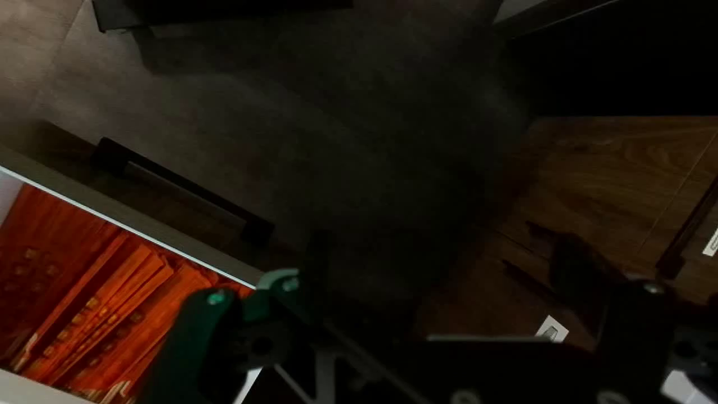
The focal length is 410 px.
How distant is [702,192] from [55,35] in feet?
5.025

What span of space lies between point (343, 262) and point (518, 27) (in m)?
0.915

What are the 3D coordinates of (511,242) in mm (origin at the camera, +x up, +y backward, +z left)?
(-101, -1063, -389)

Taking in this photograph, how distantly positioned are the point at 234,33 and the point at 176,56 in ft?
0.599

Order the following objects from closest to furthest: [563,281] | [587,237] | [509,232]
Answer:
[563,281] < [587,237] < [509,232]

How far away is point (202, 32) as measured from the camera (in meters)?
1.205

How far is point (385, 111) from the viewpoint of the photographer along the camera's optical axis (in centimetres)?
133.7

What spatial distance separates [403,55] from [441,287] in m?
0.743

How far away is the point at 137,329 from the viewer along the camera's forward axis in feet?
1.694

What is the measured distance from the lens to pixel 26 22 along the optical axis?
112.4cm

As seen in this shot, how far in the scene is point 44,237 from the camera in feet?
1.615

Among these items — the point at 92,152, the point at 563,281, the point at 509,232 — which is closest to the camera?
the point at 563,281

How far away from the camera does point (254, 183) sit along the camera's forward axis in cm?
129.9

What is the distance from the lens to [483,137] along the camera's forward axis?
1407 millimetres

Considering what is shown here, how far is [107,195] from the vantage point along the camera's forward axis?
409mm

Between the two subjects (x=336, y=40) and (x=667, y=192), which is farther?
(x=336, y=40)

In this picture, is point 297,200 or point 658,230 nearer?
point 658,230

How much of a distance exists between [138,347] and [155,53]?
3.163 ft

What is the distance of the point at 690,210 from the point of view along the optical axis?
642mm

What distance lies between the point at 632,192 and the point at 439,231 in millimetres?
711

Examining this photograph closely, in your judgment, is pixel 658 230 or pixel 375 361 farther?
pixel 658 230

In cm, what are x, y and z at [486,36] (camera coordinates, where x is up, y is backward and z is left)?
(54.4, -133.8, -40.9)

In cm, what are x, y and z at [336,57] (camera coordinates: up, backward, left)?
(45.4, -127.8, 7.4)
